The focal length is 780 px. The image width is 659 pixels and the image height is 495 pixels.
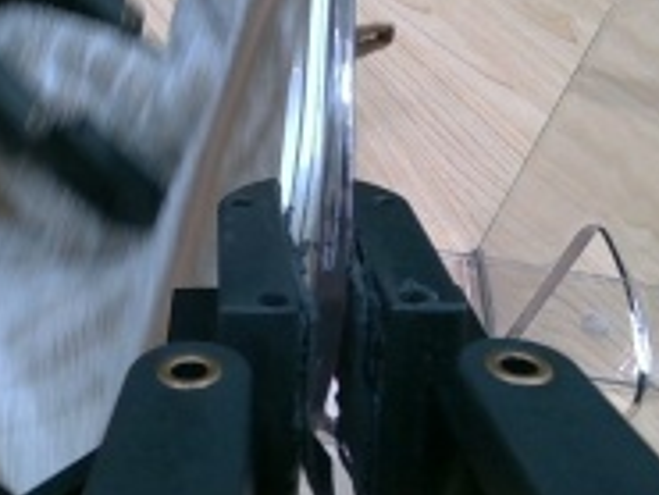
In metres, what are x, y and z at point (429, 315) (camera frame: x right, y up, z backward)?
(0.010, -0.007, -0.079)

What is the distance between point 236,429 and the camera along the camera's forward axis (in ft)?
0.209

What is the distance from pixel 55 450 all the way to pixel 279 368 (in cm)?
15.0

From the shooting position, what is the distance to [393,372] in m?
0.081

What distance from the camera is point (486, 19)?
0.405 metres

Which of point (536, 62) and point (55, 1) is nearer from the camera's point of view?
point (55, 1)

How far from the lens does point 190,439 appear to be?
0.203 ft

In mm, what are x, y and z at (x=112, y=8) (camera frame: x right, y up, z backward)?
(-59, 65, -202)

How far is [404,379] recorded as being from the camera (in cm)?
8.1

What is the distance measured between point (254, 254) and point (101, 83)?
4.78 inches

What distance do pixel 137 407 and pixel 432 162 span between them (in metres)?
0.267

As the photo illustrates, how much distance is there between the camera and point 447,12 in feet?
1.315

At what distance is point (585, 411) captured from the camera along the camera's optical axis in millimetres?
68

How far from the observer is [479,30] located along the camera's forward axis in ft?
1.301

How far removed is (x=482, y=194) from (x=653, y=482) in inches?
10.24
